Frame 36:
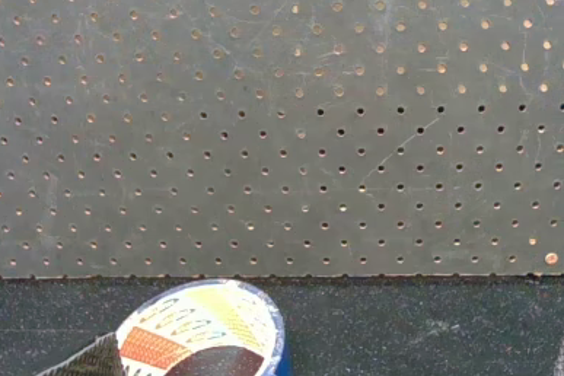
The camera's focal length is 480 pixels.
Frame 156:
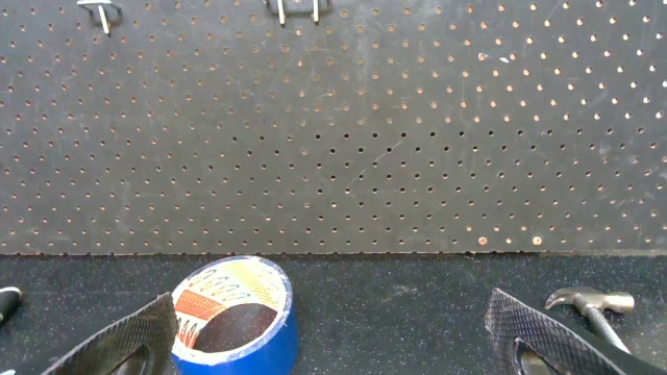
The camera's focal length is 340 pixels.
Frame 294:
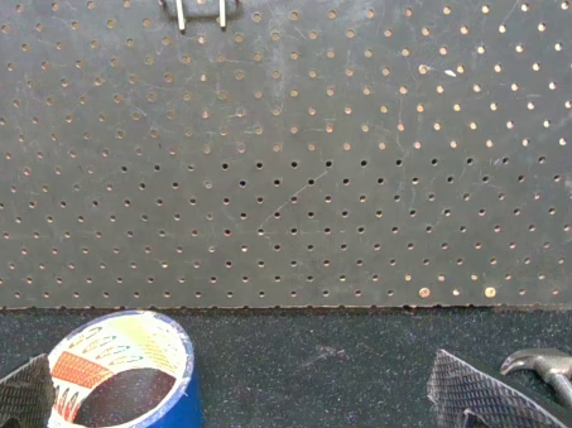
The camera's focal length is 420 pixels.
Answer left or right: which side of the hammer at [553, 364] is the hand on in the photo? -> Left
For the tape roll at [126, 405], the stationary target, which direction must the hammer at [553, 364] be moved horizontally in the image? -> Left
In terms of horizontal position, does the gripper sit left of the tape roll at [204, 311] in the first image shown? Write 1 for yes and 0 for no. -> 0
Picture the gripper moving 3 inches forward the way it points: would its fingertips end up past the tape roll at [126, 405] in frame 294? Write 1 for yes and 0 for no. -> 0
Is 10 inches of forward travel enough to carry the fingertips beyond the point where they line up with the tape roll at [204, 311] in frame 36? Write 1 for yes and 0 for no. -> 1
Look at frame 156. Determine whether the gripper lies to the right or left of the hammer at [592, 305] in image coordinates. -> Left
